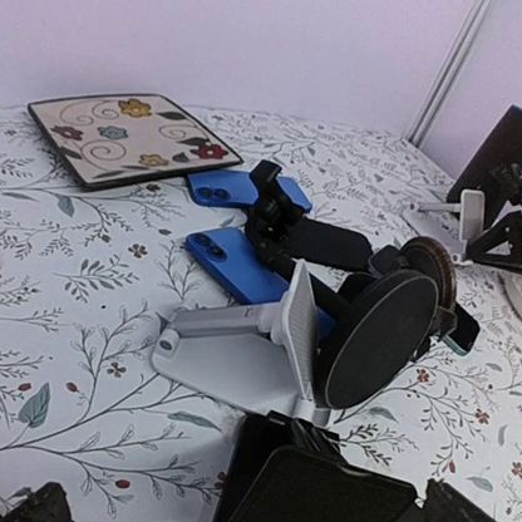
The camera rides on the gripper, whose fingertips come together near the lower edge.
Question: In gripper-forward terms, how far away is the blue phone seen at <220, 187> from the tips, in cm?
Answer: 40.6 cm

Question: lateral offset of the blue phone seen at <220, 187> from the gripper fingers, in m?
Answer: 0.030 m left

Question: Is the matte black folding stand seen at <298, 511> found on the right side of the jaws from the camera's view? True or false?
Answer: true

